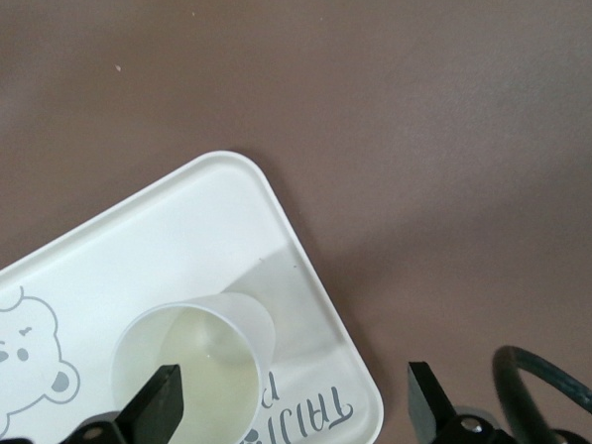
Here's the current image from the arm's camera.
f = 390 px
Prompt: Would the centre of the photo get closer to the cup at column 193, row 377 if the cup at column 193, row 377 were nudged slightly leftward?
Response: no

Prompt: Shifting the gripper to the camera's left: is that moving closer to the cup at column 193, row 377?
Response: yes

